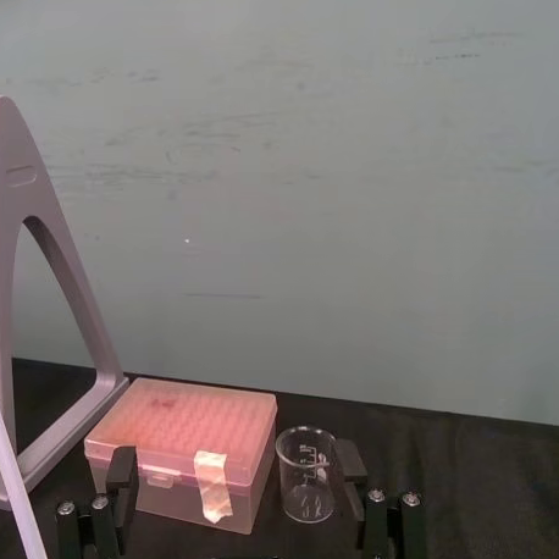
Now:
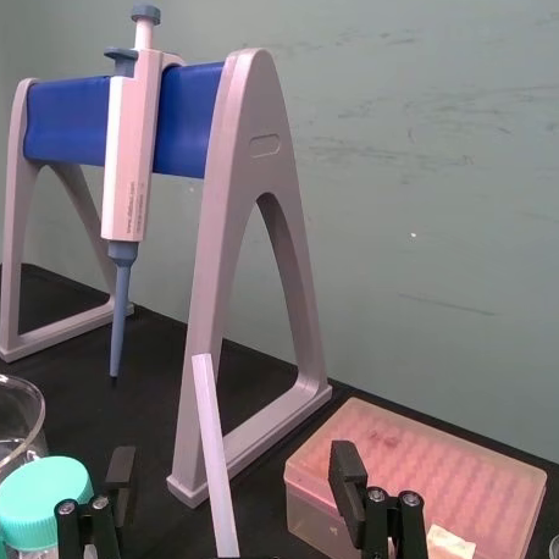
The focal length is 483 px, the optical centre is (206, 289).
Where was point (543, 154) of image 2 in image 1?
[265, 165]
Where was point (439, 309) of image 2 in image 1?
[218, 300]
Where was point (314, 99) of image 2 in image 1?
[82, 130]
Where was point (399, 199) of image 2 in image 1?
[170, 212]
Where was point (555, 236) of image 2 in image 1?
[286, 227]
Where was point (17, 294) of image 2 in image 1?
out of view
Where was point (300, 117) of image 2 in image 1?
[73, 147]
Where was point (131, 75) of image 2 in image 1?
out of view
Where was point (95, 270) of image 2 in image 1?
out of view
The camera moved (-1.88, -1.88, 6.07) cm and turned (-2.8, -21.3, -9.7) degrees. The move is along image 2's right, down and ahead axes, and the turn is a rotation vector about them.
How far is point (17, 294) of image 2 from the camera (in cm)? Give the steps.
Same point in image 1: out of view, so can't triangulate
Depth by eye ≈ 49.2 cm
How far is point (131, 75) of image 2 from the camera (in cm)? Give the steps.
Same point in image 1: out of view, so can't triangulate
Depth by eye ≈ 29.4 cm
